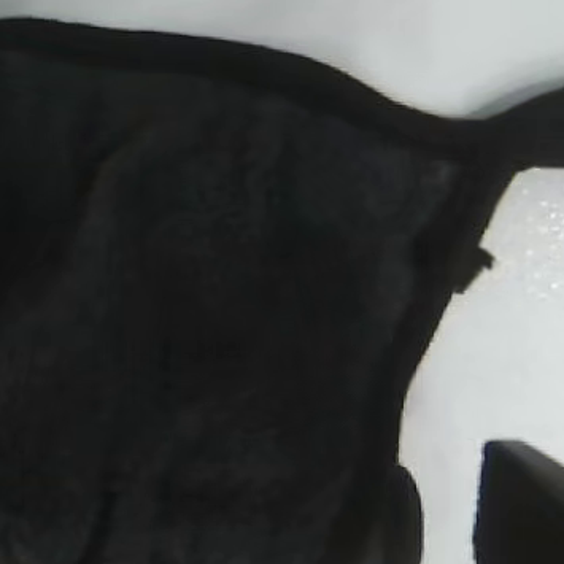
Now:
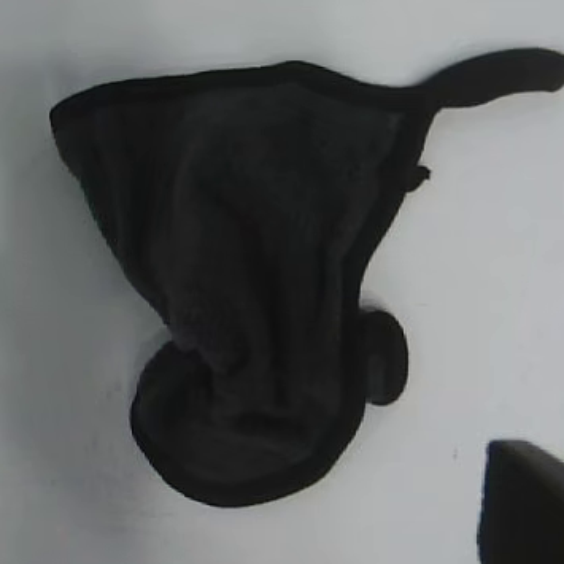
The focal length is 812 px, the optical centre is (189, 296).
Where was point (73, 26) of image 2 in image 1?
out of view
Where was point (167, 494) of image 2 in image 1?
out of view
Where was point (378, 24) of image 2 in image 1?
out of view
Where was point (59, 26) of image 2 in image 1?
out of view
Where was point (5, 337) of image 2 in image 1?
out of view
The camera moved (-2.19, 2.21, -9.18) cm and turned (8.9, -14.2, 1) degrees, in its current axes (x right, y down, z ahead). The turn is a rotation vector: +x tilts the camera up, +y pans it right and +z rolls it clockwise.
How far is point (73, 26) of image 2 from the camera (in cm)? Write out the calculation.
Match in image 1: out of view, so can't triangulate
Estimated depth ≈ 28.7 cm
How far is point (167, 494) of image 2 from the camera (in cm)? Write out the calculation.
Match in image 1: out of view, so can't triangulate
Estimated depth ≈ 27.4 cm
